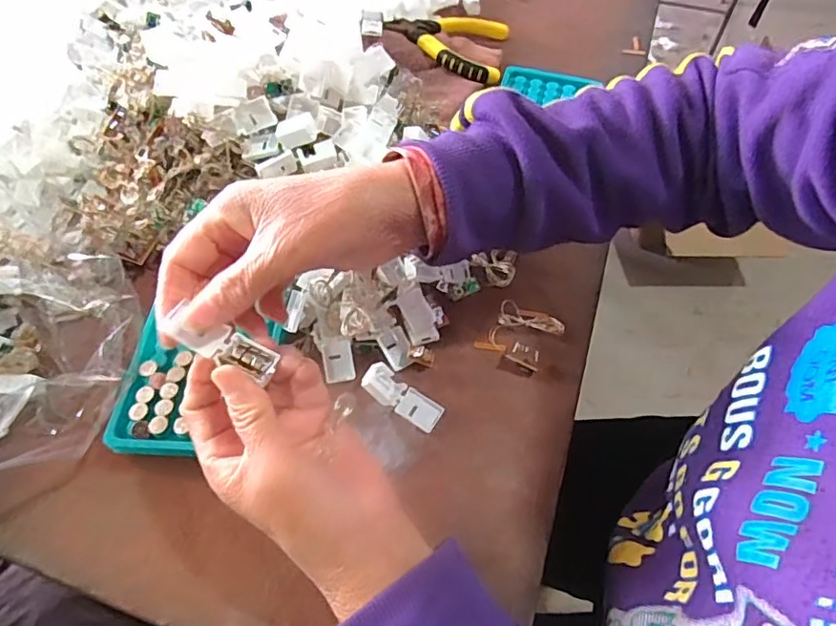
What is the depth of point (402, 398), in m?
0.356
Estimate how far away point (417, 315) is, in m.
0.384
